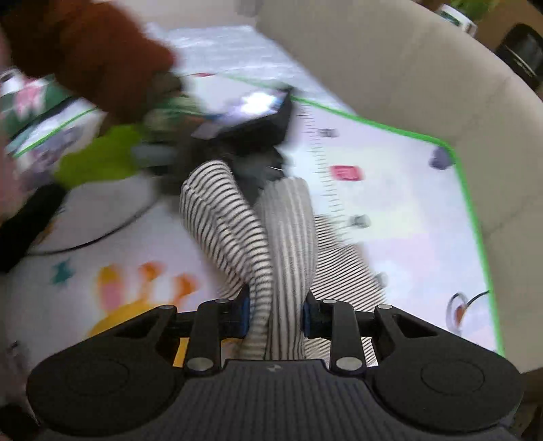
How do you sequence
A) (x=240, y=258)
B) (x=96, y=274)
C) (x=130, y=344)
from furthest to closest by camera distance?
(x=96, y=274)
(x=240, y=258)
(x=130, y=344)

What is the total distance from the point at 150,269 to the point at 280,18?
95.6 cm

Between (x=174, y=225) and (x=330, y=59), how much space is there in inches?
25.27

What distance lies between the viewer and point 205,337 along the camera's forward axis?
0.07 m

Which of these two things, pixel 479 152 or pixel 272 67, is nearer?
pixel 479 152

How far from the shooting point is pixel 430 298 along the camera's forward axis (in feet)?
1.09

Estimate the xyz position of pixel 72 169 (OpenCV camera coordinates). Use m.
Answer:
(-0.356, -0.112, 0.326)

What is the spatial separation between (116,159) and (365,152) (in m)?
0.45

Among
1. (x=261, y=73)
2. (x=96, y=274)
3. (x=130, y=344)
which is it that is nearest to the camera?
(x=130, y=344)

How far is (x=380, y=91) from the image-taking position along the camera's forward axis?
51.8 centimetres

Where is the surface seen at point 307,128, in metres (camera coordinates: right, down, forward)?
(0.056, -0.206, 0.470)

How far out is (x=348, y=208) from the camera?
39.1 centimetres

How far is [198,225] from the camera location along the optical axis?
5.40 inches

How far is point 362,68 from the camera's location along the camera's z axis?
531mm

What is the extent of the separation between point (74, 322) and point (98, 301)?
0.171 feet

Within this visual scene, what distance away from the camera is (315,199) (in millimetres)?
391

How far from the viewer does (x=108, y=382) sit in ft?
0.14

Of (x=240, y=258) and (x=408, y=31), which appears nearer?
(x=240, y=258)

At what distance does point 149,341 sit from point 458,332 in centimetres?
42.1

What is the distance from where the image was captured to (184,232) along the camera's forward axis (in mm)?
319

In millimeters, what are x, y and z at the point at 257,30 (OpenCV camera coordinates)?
(-85, -803, 776)

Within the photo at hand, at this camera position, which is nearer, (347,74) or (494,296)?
(494,296)

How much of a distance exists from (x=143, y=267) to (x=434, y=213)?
0.47 meters
